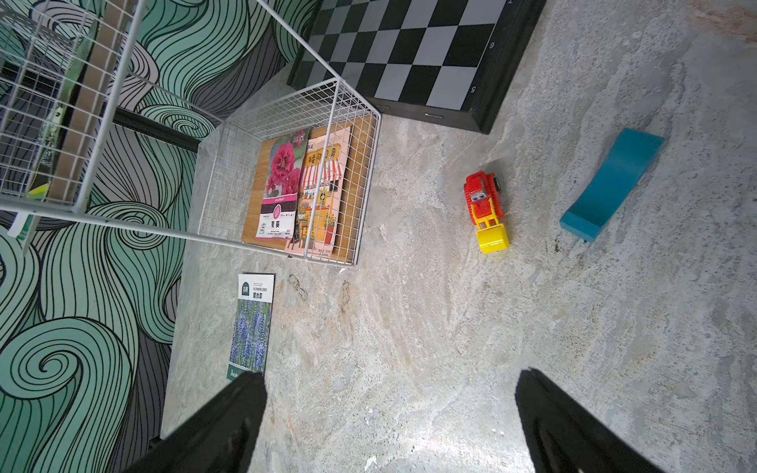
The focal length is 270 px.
How far does the hand have to reach forward to get level with the toy car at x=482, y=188? I need it in meters.
0.18 m forward.
Along the approach vector, what's the offset from the TCP to the chessboard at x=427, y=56? I need it in meters.
Still 0.28 m.
Robot, is the teal block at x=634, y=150 under 0.1 m from your finger tips?
No.
Which side would I find the chessboard on relative to my fingers, left or right?
That's right.
If the gripper were to line up with the toy car, would it shift left or right?
Should be right.
